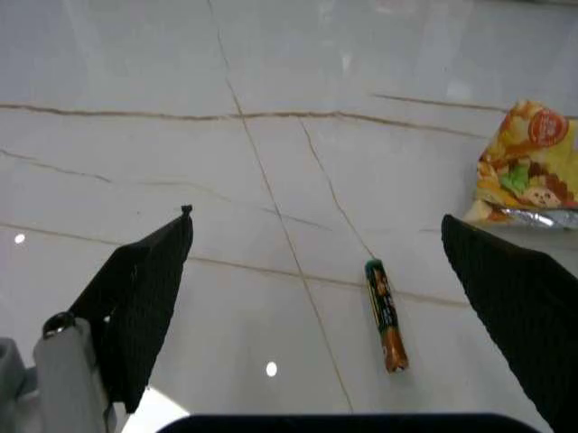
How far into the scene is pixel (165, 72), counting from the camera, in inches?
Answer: 11.3 inches.
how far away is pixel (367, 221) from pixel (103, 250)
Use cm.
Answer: 16.3 centimeters.
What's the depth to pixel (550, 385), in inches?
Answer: 2.9 inches.
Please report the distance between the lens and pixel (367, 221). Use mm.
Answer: 183 millimeters.
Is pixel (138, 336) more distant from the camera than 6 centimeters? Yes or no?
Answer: Yes.
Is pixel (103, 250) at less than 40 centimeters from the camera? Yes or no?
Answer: Yes.
